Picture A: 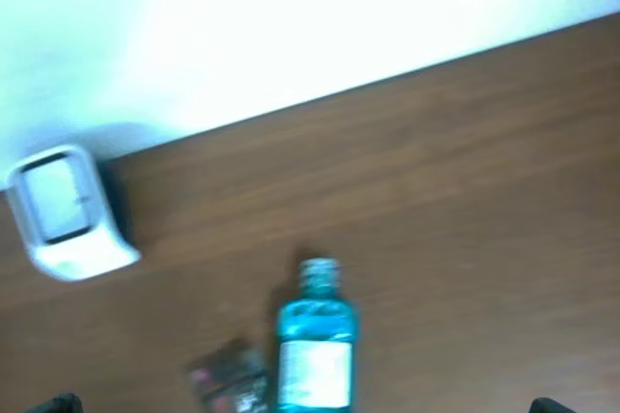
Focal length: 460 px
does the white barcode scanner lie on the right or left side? left
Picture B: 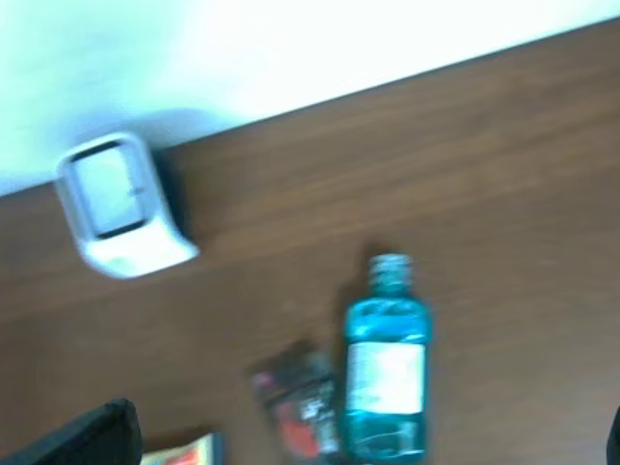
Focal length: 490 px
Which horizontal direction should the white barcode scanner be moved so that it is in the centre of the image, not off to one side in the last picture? right
